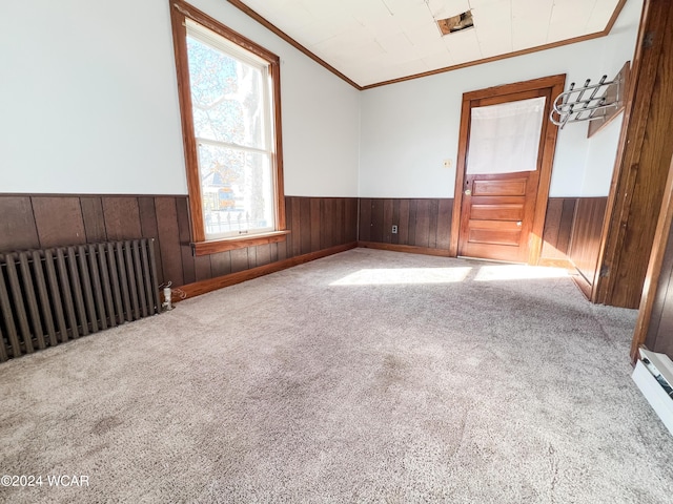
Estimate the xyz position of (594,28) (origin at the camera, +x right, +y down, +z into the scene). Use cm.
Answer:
(269, -233, 284)

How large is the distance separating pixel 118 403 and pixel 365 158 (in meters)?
4.35

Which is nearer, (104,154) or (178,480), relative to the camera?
(178,480)

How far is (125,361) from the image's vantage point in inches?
57.6

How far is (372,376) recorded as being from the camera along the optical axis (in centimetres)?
133

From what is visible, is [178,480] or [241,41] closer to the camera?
[178,480]

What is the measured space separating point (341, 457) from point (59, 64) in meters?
2.55

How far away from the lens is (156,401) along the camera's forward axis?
45.9 inches

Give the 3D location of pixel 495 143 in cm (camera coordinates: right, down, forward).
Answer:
(209, -143, 358)

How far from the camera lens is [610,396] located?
1184 millimetres

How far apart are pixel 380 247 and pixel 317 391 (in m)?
3.63

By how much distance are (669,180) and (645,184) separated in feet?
3.26

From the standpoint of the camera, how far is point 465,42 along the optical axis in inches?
122

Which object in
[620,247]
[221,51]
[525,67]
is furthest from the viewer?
[525,67]

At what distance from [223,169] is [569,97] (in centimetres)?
391

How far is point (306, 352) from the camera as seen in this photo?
1.54 m

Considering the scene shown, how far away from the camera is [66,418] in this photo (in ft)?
3.54

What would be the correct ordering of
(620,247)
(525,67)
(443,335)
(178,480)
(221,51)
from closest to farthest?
1. (178,480)
2. (443,335)
3. (620,247)
4. (221,51)
5. (525,67)

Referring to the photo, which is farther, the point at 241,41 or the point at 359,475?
the point at 241,41

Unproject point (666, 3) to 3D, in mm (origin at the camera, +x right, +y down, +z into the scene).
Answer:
(2156, -1627, 1780)

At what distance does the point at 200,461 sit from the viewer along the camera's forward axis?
895mm

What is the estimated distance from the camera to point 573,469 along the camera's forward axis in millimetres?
862

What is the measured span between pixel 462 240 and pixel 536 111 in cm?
179
